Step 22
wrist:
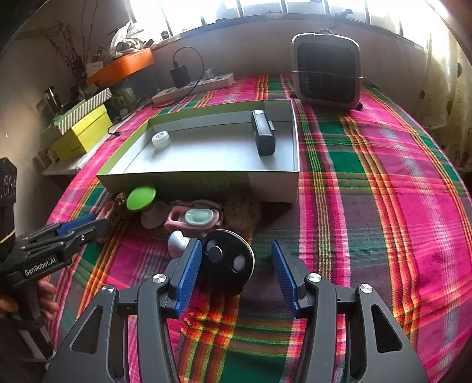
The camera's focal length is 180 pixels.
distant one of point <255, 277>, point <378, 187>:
Point <378, 187>
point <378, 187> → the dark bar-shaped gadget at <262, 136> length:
0.131 metres
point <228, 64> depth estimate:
0.495 metres
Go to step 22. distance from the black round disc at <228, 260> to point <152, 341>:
0.070 metres
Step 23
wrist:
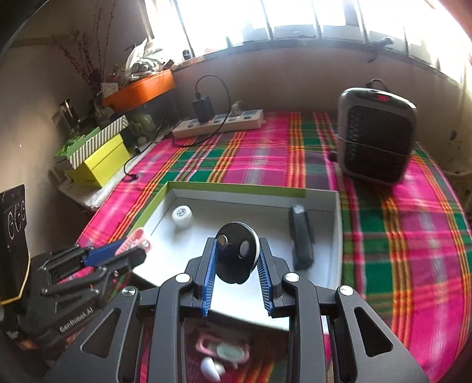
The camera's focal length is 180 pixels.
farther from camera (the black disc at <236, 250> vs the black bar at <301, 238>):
The black bar
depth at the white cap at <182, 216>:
0.233 metres
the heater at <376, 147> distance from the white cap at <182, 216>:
0.271 metres
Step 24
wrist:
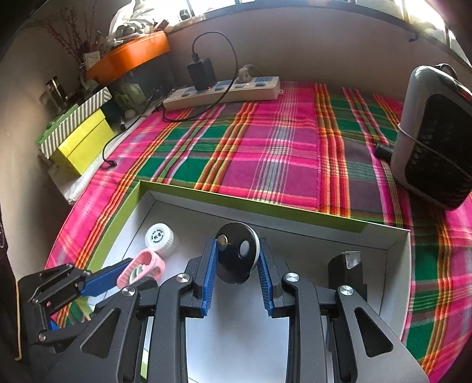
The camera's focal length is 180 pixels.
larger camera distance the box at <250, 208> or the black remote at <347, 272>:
The box
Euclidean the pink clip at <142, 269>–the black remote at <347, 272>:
0.149 metres
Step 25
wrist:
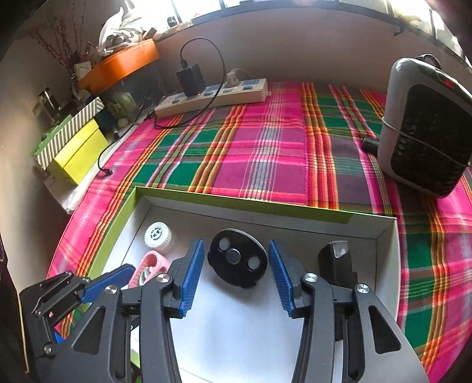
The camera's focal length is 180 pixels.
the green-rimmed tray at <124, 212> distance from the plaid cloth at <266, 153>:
0.172 metres
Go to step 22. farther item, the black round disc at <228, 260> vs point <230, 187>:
Point <230, 187>
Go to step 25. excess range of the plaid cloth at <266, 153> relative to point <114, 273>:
0.092 metres
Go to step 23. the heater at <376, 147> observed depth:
0.173 metres
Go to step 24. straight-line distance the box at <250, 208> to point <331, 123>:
0.192 metres
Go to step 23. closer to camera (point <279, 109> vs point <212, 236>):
Point <212, 236>
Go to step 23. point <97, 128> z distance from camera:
0.404 metres
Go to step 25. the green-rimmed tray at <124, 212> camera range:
0.164 metres
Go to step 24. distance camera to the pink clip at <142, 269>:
0.127 metres
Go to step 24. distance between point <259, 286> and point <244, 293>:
0.012 metres
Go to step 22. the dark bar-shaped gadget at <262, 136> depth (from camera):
0.176 metres
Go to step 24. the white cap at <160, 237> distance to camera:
0.143 metres
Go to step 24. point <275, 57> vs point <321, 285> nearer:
Point <321, 285>
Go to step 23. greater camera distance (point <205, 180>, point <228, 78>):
Point <228, 78>
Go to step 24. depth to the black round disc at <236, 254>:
0.110 metres
